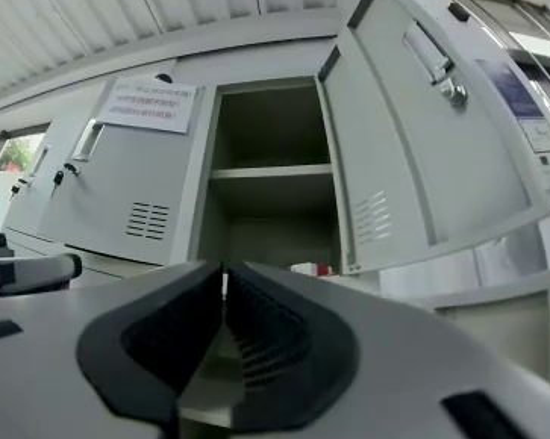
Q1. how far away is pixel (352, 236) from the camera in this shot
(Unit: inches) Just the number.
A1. 14.2

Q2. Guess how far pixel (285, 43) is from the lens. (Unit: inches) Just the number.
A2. 44.7

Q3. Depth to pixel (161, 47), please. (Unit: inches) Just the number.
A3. 42.3

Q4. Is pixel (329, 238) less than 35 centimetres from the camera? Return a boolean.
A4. false

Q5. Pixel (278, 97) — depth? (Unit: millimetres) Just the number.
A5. 513

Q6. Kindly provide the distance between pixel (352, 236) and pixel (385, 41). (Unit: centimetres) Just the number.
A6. 29.9

